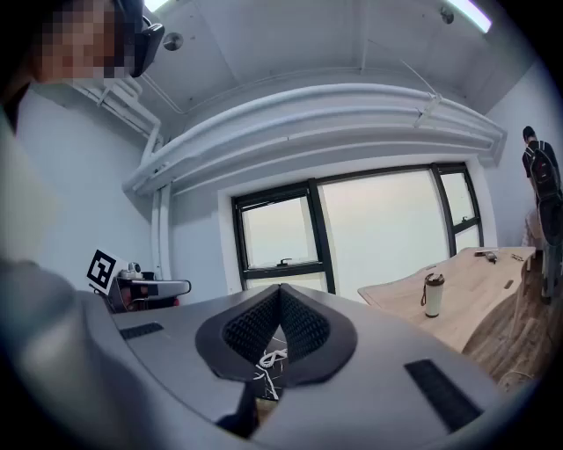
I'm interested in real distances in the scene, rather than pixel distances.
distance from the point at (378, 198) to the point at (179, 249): 2.30m.
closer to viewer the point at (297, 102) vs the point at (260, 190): The point at (297, 102).
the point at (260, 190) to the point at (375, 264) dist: 1.46m.
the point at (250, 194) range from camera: 1.47m.
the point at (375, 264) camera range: 1.17m.
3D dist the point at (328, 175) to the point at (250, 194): 0.88m.
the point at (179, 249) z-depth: 1.28m.
